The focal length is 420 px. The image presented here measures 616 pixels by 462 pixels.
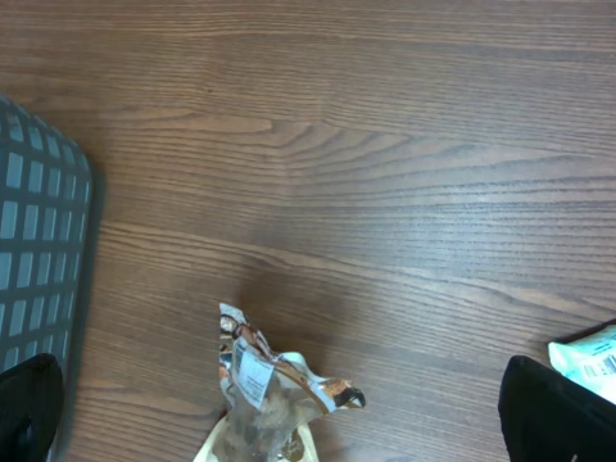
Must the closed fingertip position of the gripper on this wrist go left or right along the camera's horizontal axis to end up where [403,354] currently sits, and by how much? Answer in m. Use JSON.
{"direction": "right", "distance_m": 0.092}

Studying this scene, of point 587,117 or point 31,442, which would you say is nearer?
point 31,442

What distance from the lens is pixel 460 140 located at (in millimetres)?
385

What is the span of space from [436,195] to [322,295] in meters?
0.137

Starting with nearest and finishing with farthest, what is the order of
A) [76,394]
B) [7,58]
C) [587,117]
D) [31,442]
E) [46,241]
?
[31,442], [46,241], [587,117], [76,394], [7,58]

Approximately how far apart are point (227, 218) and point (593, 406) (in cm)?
35.5

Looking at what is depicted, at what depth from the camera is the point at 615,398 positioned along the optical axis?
0.355m

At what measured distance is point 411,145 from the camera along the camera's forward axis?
389 millimetres

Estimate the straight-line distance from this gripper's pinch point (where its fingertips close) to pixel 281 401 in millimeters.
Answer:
228

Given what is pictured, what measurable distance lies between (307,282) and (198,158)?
0.539ft

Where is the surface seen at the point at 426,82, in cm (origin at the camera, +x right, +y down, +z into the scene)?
(10.8, -13.6, 39.2)

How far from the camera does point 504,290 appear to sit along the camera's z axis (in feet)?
1.222

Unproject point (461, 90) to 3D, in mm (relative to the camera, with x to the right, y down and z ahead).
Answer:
(138, -127, 388)

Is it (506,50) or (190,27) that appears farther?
(190,27)

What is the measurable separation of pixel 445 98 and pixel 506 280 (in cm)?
17.1

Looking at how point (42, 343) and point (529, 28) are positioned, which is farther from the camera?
point (529, 28)

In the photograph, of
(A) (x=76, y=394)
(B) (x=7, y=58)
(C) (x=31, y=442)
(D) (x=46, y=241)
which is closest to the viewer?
(C) (x=31, y=442)

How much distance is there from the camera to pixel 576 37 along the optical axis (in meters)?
0.381

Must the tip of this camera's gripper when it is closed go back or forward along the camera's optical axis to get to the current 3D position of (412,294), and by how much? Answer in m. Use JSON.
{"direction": "forward", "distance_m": 0.285}

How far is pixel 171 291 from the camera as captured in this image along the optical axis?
1.328 ft

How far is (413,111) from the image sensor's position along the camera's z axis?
1.284ft

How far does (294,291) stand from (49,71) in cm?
36.2

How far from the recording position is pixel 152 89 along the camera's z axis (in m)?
0.422

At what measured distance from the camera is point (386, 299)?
382 mm

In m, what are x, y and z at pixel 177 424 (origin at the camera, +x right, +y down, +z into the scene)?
(-0.127, 0.189, 0.395)

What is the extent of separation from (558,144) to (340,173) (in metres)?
0.188

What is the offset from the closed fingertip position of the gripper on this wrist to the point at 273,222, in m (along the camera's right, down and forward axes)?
(-0.025, -0.042, 0.303)
